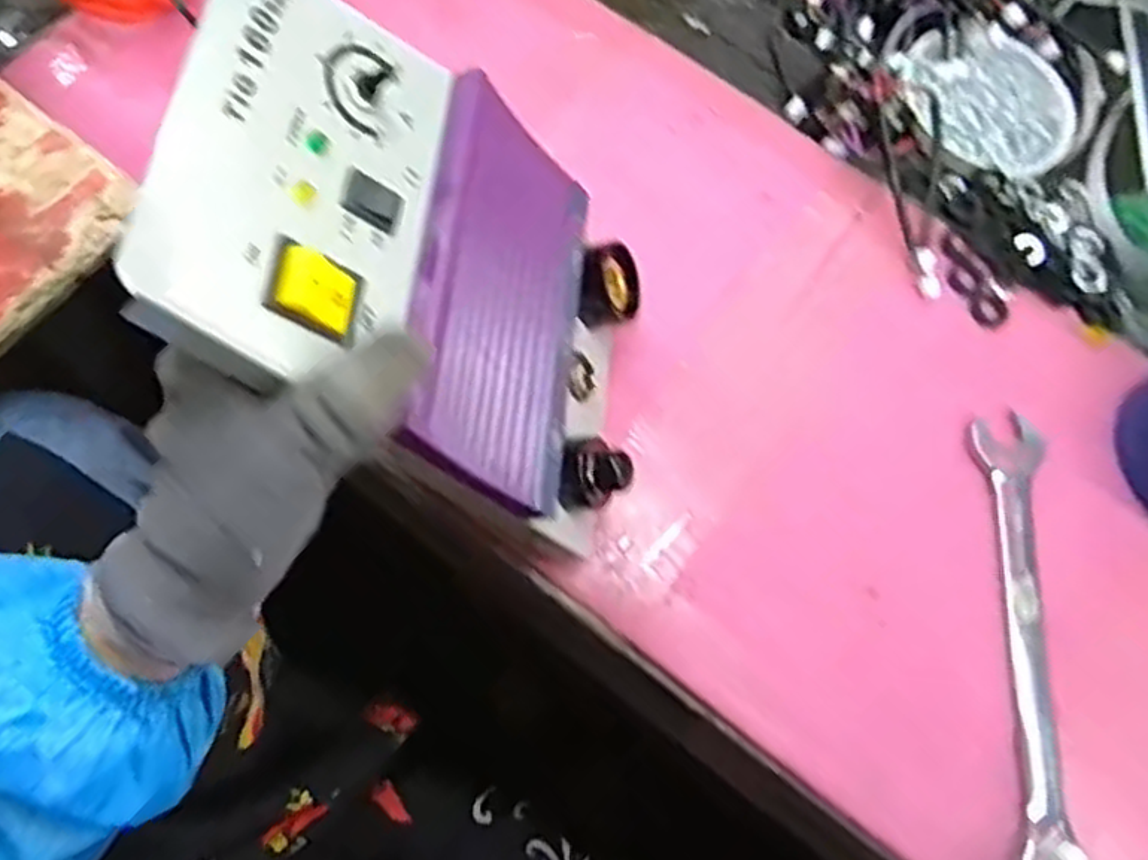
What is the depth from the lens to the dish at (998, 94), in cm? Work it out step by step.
Edges: (900, 98), (1075, 98)
Real span across the line of sight ≈ 9.9 cm
Apparent span = 1075 - 900 = 175 px
Focal length ≈ 940 px
Distance from the camera = focal length · real span / apparent span = 940 · 9.9 / 175 = 53.2 cm
